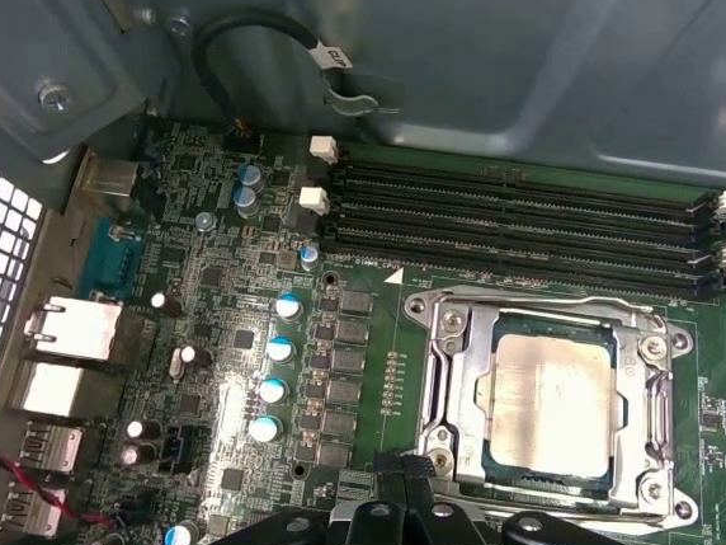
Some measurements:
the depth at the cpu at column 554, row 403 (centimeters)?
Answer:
16.4 centimeters
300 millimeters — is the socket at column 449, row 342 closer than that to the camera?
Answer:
yes
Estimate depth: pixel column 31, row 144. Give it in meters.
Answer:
0.138 meters
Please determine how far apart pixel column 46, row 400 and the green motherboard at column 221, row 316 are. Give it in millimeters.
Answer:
59 millimeters
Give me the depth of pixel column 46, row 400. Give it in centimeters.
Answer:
14.6 centimeters
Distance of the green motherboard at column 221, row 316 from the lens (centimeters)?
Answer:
18.1 centimeters
